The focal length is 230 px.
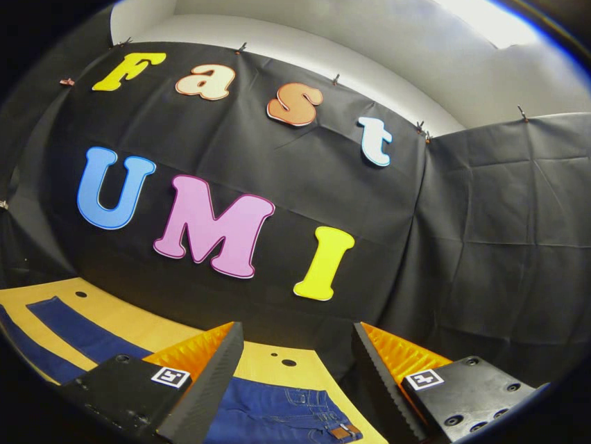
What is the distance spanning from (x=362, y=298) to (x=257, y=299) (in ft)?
1.48

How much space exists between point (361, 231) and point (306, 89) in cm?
80.1

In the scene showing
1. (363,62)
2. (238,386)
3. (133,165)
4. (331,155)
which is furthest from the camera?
(363,62)

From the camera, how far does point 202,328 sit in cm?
77.2

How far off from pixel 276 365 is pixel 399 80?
2.29 m

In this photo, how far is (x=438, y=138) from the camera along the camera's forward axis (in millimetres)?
1042

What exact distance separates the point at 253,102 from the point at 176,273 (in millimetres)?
847

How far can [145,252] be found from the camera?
69.8 cm

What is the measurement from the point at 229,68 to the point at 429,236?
1314mm

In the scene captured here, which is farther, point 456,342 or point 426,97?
point 426,97

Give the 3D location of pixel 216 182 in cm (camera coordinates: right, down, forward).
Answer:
(-29.2, -16.6, 77.1)

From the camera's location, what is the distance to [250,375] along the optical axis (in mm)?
561

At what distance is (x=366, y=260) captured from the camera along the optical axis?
2.961ft

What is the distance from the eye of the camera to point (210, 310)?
2.527 ft

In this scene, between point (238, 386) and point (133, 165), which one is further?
point (133, 165)

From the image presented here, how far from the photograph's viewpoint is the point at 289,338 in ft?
2.76

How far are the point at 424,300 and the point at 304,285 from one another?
1.761 feet

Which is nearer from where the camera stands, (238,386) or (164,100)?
(238,386)

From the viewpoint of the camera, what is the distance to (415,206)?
102.8cm

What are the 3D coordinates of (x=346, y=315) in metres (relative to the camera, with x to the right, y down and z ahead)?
(0.223, 0.465, 0.878)

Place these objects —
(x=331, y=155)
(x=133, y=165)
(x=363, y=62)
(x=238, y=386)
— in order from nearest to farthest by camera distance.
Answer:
1. (x=238, y=386)
2. (x=133, y=165)
3. (x=331, y=155)
4. (x=363, y=62)

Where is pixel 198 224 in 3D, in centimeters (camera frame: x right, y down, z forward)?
(-35.0, 0.8, 74.6)

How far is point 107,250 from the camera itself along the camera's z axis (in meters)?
0.64
